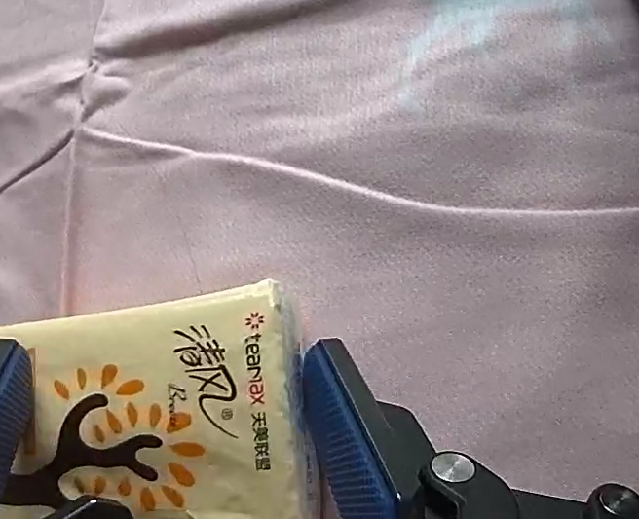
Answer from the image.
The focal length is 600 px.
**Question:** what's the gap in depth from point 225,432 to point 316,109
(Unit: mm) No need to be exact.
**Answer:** Roughly 39 mm

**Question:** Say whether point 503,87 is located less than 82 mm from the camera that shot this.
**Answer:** No

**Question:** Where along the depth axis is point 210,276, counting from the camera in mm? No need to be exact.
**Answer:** Roughly 140 mm

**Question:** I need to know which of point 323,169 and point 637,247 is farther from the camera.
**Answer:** Point 323,169

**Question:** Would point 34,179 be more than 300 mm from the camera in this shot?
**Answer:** No

